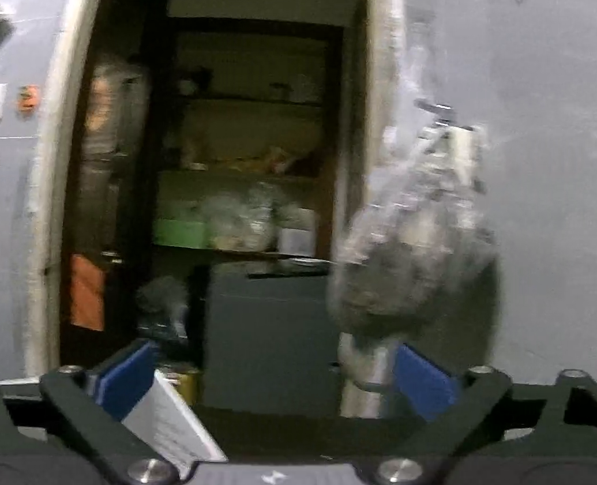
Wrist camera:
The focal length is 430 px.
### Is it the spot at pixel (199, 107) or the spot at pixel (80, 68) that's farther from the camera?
The spot at pixel (199, 107)

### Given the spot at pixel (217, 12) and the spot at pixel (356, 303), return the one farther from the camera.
The spot at pixel (217, 12)

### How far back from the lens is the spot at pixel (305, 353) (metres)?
1.22 m

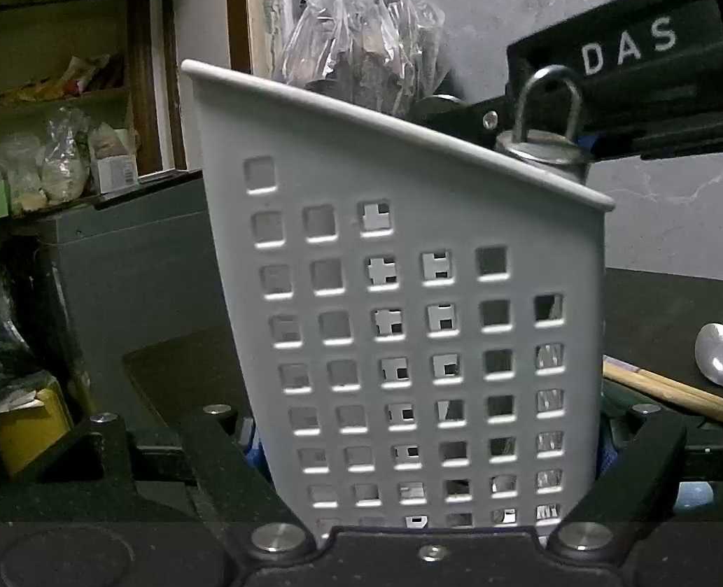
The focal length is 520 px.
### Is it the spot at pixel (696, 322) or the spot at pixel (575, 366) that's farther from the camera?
The spot at pixel (696, 322)

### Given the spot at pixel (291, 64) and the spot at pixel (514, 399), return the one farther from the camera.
The spot at pixel (291, 64)

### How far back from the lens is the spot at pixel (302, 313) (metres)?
0.09 m

